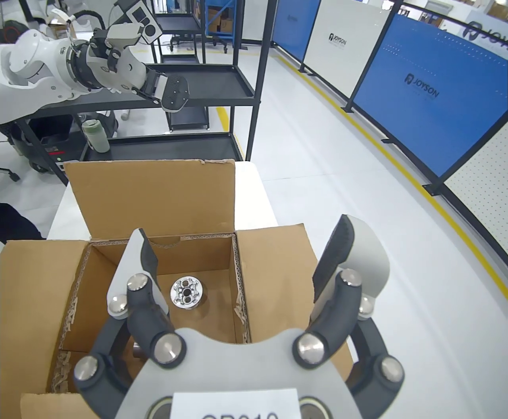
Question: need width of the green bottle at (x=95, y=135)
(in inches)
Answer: In reality, the green bottle at (x=95, y=135) is 3.5 in wide.

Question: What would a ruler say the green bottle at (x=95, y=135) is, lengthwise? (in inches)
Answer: The span of the green bottle at (x=95, y=135) along its longest direction is 6.4 in.

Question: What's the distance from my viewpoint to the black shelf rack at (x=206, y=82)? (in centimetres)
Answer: Measured from the camera, the black shelf rack at (x=206, y=82) is 73.9 cm away.

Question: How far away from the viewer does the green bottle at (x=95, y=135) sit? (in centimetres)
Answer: The camera sees the green bottle at (x=95, y=135) at a depth of 86.0 cm.

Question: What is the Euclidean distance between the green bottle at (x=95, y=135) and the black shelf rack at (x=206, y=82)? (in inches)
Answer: Taking depth into account, the green bottle at (x=95, y=135) and the black shelf rack at (x=206, y=82) are 22.9 in apart.

